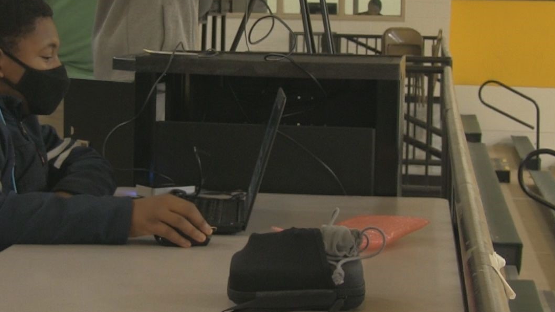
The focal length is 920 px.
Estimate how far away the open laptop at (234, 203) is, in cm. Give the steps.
Edge pixels: (279, 88), (233, 234)
Real span ≈ 26.7 cm
Span in pixels = √((279 − 233)² + (234 − 88)²) = 153 px
Depth = focal length × real span / span in pixels = 920 × 26.7 / 153 = 160.5 cm
